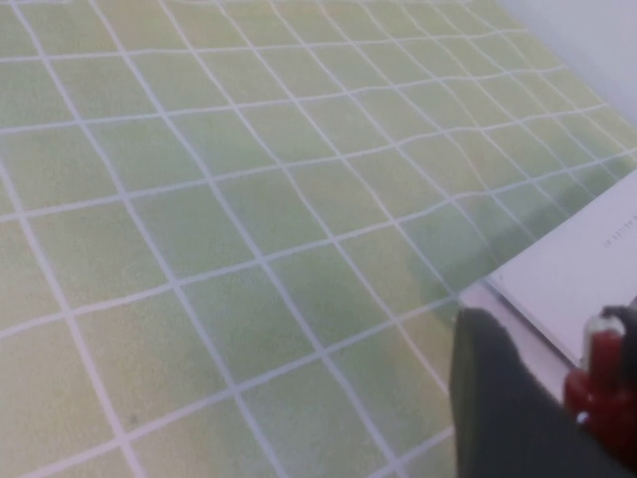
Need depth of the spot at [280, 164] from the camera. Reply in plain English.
The spot at [280, 164] is at a depth of 30.1 cm.

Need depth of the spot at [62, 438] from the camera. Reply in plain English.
The spot at [62, 438] is at a depth of 18.1 cm.

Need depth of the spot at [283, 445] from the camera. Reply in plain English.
The spot at [283, 445] is at a depth of 20.5 cm.

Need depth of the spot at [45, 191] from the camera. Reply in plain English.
The spot at [45, 191] is at a depth of 23.9 cm.

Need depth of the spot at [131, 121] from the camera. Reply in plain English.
The spot at [131, 121] is at a depth of 28.3 cm.

